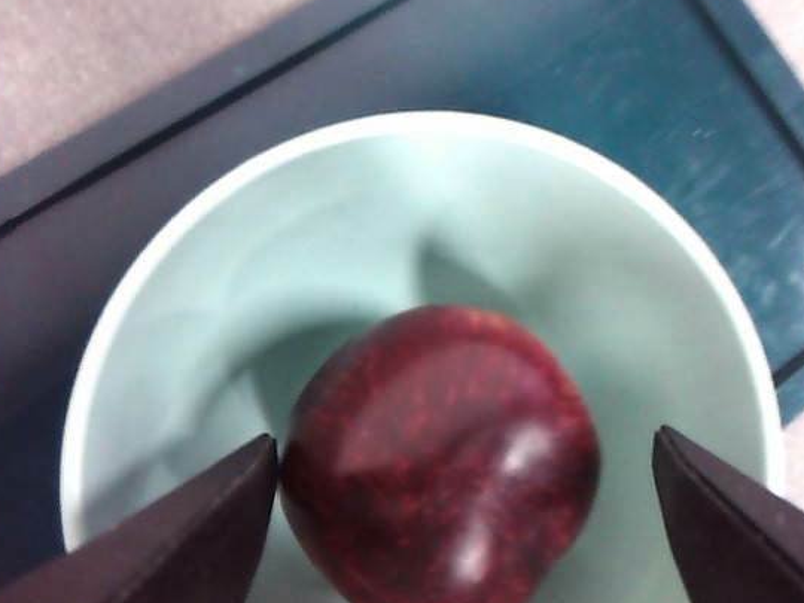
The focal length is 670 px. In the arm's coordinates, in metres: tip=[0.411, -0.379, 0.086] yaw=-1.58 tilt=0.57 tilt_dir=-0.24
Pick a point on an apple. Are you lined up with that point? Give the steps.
Apple: at (442, 460)
Spot straight below the gripper: (473, 449)
Gap right in the image ≈ -0.007 m
Gap up in the image ≈ -0.001 m
Image right, in the arm's axes = (cos(yaw), sin(yaw)) = (cos(-1.58), sin(-1.58)) = (-0.009, -1.000)
Image up, in the arm's axes = (-sin(yaw), cos(yaw)) = (1.000, -0.009)
Move = gap right × image right + gap up × image up = -0.007 × (-0.009, -1.000) + (-0.001) × (1.000, -0.009) = (-0.001, 0.007) m
Target = tip + move = (0.411, -0.379) + (-0.001, 0.007) = (0.410, -0.372) m
Distance to move = √((-0.001)² + 0.007²) = 0.007 m
Lined up (within 0.02 m)? 0.007 < 0.02, so yes
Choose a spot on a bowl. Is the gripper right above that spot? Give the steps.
Bowl: at (372, 218)
Spot straight below the gripper: (473, 449)
Gap right in the image ≈ -0.018 m
Gap up in the image ≈ 0.049 m
Image right, in the arm's axes = (cos(yaw), sin(yaw)) = (cos(-1.58), sin(-1.58)) = (-0.009, -1.000)
Image up, in the arm's axes = (-sin(yaw), cos(yaw)) = (1.000, -0.009)
Move = gap right × image right + gap up × image up = -0.018 × (-0.009, -1.000) + 0.049 × (1.000, -0.009) = (0.049, 0.018) m
Target = tip + move = (0.411, -0.379) + (0.049, 0.018) = (0.460, -0.361) m
Distance to move = √(0.049² + 0.018²) = 0.052 m
Lined up (within 0.02 m)? 0.052 ≥ 0.02, so no
